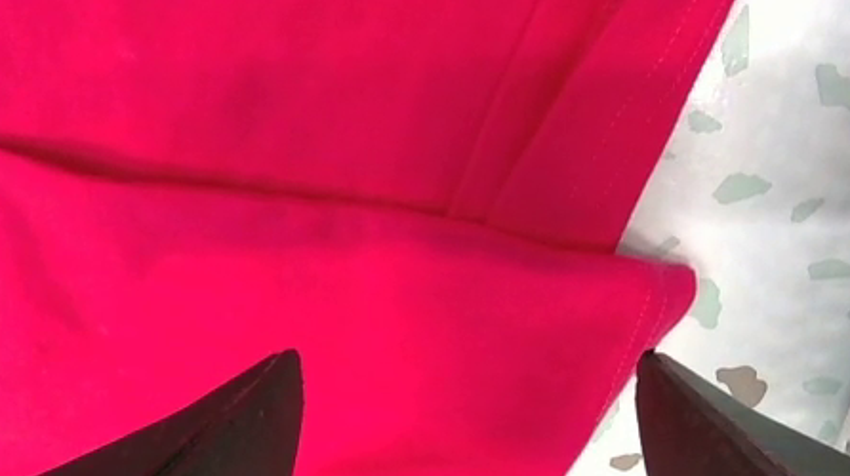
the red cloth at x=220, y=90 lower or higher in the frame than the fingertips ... Higher.
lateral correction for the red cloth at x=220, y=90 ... Left.
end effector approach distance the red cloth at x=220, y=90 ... 5.7 cm.
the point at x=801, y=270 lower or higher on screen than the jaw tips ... Higher.
